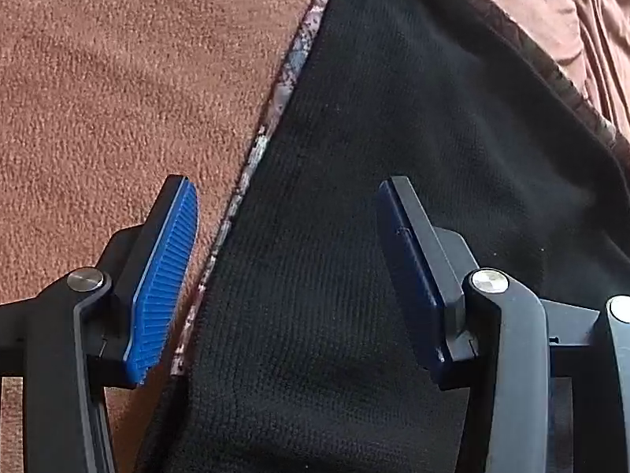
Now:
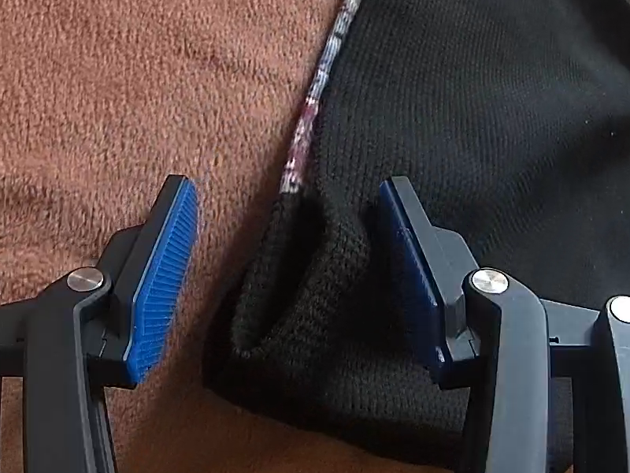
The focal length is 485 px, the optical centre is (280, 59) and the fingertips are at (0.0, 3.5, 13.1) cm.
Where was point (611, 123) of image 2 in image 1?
[541, 237]
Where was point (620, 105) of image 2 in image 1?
[550, 216]
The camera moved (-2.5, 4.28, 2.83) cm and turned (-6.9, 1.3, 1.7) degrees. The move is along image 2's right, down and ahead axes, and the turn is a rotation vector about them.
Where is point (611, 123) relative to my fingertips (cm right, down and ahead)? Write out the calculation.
Match in image 1: (541, 237)
Lens distortion: too large to triangulate
Depth by eye: about 22.3 cm
Right of the camera: about 18.5 cm
Down from the camera: about 3.6 cm
Offset = (right, down, depth) - fingertips = (18.5, 3.6, 22.3) - (0.0, 3.5, 13.1) = (18.5, 0.1, 9.2) cm
Between the fingers? no
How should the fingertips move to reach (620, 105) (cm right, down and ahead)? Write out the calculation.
Match in image 1: (550, 216)
Lens distortion: too large to triangulate
Depth by eye: about 23.3 cm
Right of the camera: about 20.0 cm
Down from the camera: about 2.7 cm
Offset = (right, down, depth) - fingertips = (20.0, 2.7, 23.3) - (0.0, 3.5, 13.1) = (20.0, -0.8, 10.2) cm
Between the fingers? no
